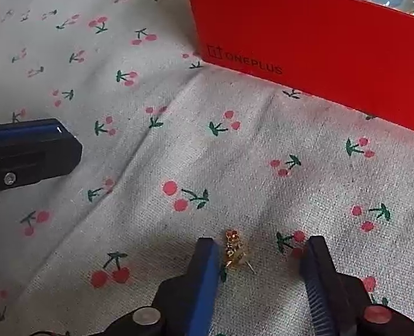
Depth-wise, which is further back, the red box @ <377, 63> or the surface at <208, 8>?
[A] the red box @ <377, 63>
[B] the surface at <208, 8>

[B] the surface at <208, 8>

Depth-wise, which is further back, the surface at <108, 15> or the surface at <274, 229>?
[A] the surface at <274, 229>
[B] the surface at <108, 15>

[B] the surface at <108, 15>

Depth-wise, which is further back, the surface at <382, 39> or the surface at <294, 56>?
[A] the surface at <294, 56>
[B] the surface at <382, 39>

[A] the surface at <294, 56>

